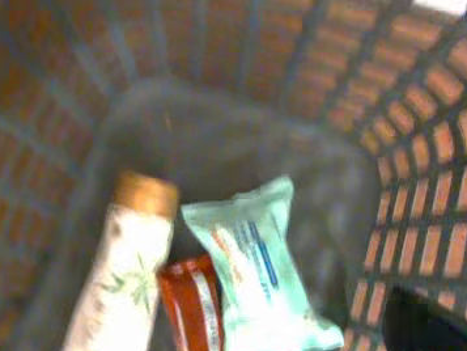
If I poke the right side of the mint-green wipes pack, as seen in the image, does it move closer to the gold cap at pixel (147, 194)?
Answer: yes
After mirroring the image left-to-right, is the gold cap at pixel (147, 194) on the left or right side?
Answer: right
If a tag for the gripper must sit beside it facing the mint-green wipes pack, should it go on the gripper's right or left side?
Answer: right
